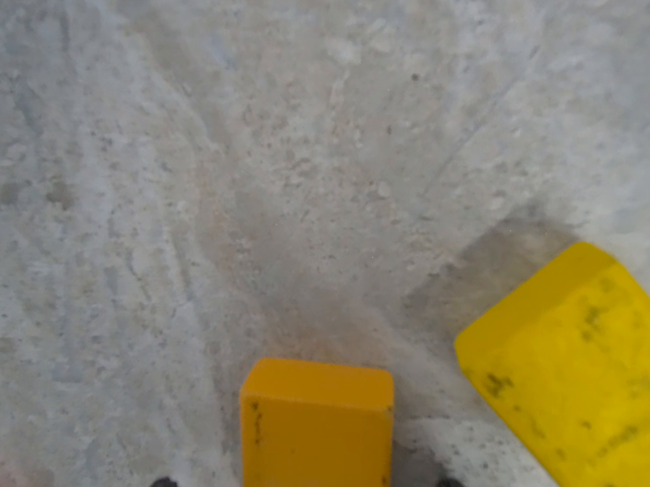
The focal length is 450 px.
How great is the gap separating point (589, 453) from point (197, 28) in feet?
0.329

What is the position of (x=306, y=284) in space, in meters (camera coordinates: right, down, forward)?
(-0.004, 0.008, 0.093)

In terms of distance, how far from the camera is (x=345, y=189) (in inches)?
3.46

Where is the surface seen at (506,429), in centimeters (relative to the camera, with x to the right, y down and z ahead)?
(3.7, 3.6, 9.3)

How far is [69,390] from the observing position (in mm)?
109

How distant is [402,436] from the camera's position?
98 millimetres

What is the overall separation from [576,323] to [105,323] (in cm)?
9.7

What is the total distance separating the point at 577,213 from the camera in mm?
82

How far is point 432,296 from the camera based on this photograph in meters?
0.090

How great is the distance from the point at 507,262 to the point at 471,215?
0.036 feet

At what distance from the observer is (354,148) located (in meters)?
0.086

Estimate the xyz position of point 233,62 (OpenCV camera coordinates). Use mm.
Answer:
(-18, -33, 86)

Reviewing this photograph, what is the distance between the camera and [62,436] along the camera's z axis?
0.370 ft

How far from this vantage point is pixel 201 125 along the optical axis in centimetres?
9.0

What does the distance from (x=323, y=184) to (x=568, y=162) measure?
44 millimetres

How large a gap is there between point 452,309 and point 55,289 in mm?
90

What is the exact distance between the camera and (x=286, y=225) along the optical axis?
91mm

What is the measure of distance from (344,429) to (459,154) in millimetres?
52
